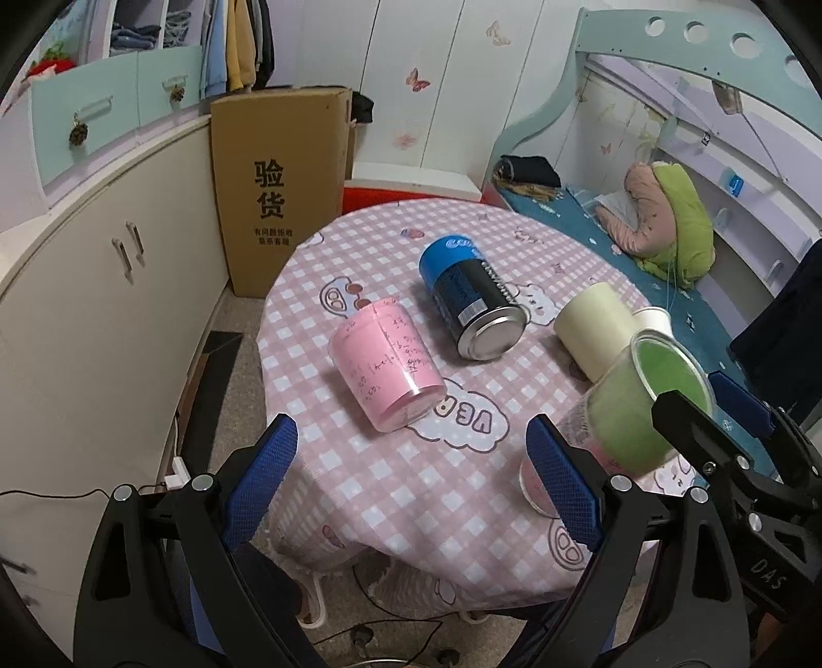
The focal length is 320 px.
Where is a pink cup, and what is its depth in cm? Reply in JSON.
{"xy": [380, 355], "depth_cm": 19.2}
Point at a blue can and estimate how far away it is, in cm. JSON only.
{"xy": [481, 312], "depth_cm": 23.6}
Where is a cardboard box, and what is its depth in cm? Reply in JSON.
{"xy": [278, 145], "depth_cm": 79.3}
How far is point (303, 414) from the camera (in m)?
0.21
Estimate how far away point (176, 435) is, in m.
0.75
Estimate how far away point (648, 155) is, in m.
1.44
